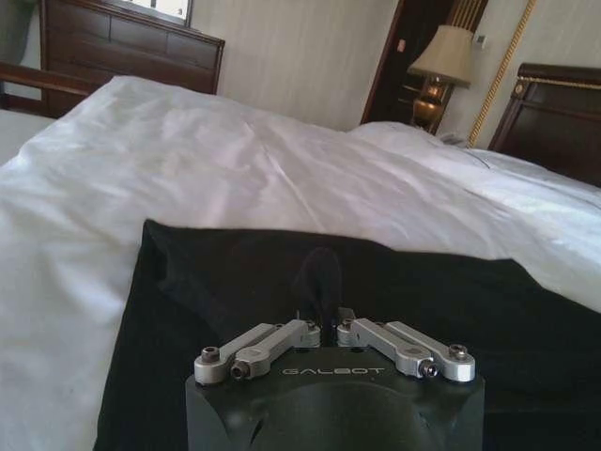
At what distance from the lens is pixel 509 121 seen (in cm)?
220.3

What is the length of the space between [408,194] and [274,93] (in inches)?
116.42

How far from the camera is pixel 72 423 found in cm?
19.0

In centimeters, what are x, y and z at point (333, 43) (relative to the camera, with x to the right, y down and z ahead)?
(29.2, -174.3, 344.7)

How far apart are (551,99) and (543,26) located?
18.75 inches

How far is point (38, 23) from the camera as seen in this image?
8.296ft

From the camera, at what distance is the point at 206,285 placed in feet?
0.981

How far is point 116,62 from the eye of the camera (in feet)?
8.443

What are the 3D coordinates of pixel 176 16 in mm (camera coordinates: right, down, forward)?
(-1010, -1707, 2934)

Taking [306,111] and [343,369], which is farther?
[306,111]

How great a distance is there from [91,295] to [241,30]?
339.9cm

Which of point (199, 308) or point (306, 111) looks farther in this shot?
point (306, 111)

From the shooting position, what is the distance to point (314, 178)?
2.406 ft

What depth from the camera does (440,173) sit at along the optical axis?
1219mm

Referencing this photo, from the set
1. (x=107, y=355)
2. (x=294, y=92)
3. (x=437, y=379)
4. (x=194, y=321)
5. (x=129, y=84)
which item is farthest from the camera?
(x=294, y=92)

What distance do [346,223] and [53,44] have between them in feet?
9.183

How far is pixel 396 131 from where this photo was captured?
63.17 inches

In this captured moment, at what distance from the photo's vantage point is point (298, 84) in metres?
3.509

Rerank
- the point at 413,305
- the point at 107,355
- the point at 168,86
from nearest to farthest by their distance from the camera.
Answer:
the point at 107,355 < the point at 413,305 < the point at 168,86

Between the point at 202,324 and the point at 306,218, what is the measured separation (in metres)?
0.274

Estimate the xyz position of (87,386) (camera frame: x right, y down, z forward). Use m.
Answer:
(-0.122, 0.089, 0.209)

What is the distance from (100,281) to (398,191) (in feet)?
2.210

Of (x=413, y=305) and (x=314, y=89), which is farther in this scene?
(x=314, y=89)
